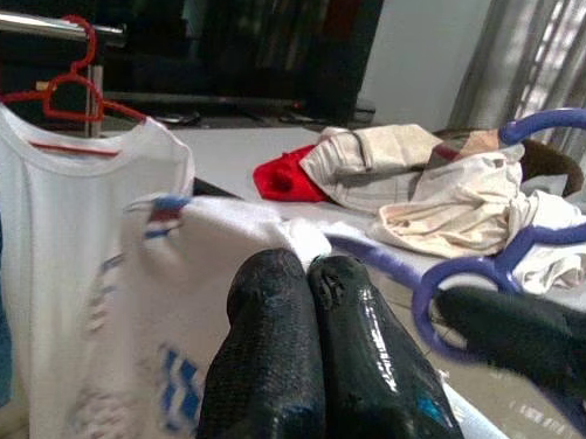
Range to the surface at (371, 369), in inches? 2.5 inches
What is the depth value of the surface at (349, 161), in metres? 0.778 metres
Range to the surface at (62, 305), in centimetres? 69.7 centimetres
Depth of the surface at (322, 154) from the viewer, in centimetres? 78.0 centimetres
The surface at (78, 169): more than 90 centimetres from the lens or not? No
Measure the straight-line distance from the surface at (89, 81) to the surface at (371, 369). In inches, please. 25.3 inches
